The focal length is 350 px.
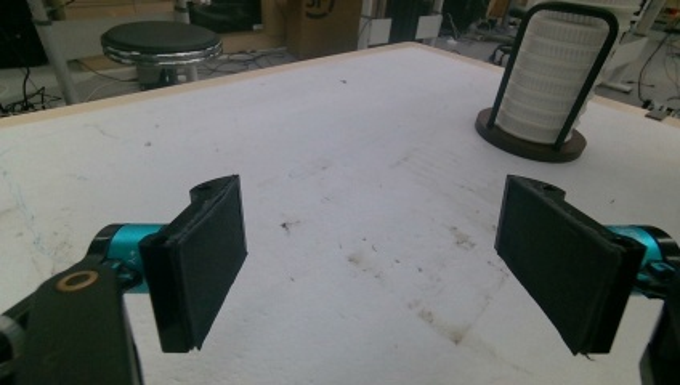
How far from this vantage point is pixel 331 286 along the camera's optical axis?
19.2 cm

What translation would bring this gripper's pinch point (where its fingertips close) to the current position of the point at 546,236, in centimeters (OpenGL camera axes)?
(4.0, -0.3, 3.0)

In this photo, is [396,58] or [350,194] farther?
[396,58]

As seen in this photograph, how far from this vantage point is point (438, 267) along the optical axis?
21.0cm

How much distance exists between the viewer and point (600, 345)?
0.227ft

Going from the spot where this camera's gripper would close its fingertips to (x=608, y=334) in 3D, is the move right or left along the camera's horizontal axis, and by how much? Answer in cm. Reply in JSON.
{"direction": "right", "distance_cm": 4.3}

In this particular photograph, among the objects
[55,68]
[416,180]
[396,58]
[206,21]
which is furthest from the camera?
[206,21]

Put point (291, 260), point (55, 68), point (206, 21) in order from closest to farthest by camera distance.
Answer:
1. point (291, 260)
2. point (55, 68)
3. point (206, 21)

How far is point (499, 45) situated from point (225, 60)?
2.47m

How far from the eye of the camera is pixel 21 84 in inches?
66.07

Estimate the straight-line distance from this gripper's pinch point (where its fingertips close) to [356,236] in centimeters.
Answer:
11.4

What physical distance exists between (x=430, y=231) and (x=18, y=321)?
211mm

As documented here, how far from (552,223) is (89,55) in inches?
72.19

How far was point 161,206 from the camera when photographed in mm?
234

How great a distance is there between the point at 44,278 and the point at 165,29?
3.561 feet

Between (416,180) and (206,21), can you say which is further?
(206,21)

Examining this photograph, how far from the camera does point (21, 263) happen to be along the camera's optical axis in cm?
18.7

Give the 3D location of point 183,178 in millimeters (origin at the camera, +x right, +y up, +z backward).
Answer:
(-118, 10, -262)

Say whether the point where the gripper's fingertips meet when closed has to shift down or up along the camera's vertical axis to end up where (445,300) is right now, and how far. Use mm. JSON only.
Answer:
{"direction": "down", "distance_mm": 52}

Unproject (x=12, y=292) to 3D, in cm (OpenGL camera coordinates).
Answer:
(-16.4, -5.0, -17.3)

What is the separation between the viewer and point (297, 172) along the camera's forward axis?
28.1cm

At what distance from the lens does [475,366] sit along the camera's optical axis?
0.532ft

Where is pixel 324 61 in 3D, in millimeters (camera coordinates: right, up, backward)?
(-23, 197, -525)

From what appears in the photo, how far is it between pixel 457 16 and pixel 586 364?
13.651 feet

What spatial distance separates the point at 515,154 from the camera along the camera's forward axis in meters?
0.34

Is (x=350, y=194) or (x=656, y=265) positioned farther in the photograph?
(x=350, y=194)

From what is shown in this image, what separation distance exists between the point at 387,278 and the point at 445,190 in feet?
0.35
